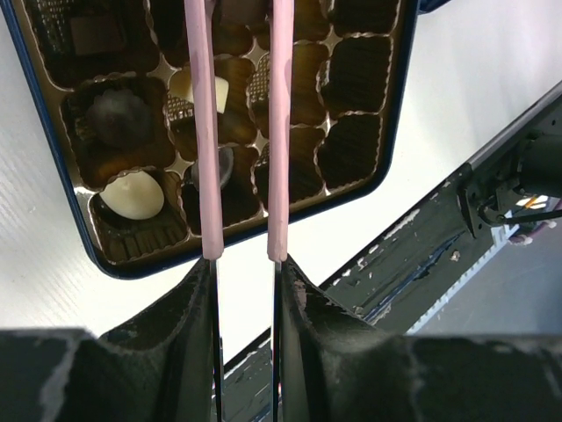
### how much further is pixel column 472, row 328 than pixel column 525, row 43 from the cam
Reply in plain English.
Estimated 3 inches.

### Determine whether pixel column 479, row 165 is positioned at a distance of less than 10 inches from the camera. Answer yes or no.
No.

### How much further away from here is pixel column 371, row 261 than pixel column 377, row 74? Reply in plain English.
5 inches.

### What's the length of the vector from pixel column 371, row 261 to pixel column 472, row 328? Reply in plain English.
approx 8 inches

